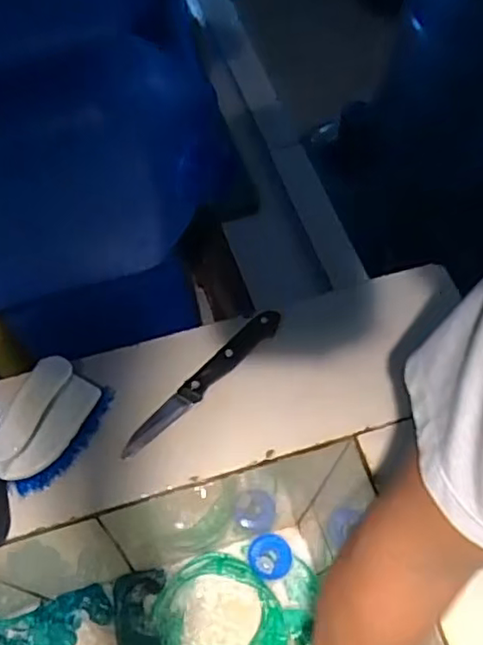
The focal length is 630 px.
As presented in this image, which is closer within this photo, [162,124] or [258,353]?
[162,124]

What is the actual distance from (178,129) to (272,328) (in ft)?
0.662

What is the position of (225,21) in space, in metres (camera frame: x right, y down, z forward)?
(-0.026, -0.443, 0.994)

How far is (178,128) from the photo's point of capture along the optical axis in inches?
15.97

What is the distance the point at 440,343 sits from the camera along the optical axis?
328mm

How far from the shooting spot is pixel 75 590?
762 mm

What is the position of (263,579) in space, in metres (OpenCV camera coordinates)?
(0.028, 0.329, 0.784)

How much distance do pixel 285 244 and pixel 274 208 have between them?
5.1 cm

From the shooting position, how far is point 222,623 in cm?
76.5

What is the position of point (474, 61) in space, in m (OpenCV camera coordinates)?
(0.351, -0.391, 1.033)

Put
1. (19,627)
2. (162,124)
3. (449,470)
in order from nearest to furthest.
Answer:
(449,470) < (162,124) < (19,627)

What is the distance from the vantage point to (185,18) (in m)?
1.064

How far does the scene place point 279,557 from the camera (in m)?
0.799

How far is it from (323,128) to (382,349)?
82.9 cm

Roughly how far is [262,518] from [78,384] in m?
0.434

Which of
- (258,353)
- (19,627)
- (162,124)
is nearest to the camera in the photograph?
(162,124)

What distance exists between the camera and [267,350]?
0.554 meters

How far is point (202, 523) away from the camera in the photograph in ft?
2.621

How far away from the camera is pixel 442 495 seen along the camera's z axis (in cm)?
31.5

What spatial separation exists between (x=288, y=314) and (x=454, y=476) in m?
0.287

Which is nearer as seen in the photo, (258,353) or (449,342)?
(449,342)

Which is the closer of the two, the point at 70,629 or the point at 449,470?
the point at 449,470

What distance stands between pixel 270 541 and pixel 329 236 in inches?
15.58
